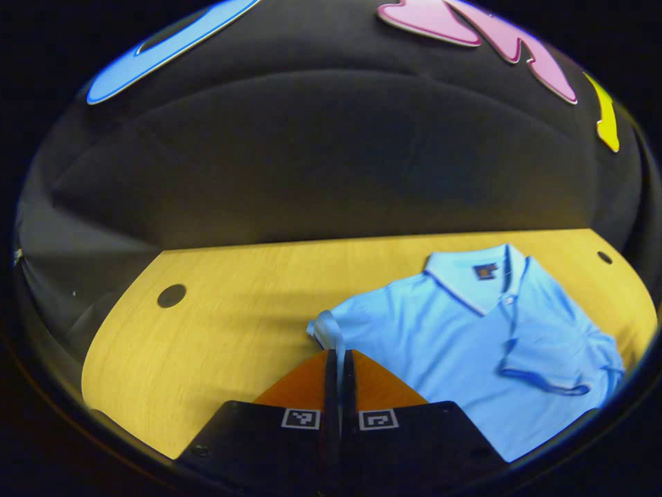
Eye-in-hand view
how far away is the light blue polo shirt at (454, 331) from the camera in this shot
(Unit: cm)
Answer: It's about 17.7 cm away.
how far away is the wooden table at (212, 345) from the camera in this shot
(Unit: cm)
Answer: It's about 18.2 cm away.
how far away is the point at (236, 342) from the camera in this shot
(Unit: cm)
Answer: It's about 18.6 cm away.
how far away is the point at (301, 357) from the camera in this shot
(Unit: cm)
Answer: It's about 17.5 cm away.
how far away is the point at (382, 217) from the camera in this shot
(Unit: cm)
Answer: It's about 29.5 cm away.
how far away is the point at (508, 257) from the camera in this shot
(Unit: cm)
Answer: It's about 25.6 cm away.
